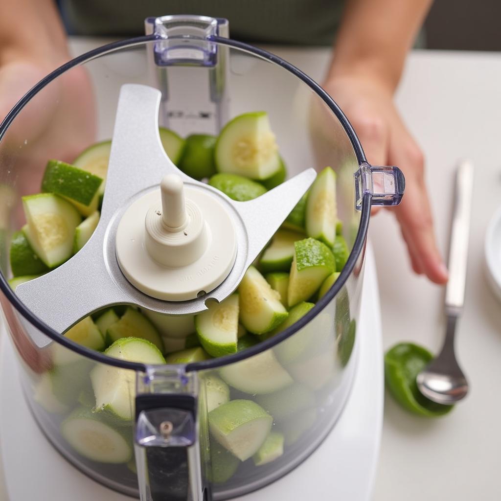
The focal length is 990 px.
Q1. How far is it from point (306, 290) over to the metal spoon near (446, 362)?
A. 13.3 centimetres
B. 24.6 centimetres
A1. A

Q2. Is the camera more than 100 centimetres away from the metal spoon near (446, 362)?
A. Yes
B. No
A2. B

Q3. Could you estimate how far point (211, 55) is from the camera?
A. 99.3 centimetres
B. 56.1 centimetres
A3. B

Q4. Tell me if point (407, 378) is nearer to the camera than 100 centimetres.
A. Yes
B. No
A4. A

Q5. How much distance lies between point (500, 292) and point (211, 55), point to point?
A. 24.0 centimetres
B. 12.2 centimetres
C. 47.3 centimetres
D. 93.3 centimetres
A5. A

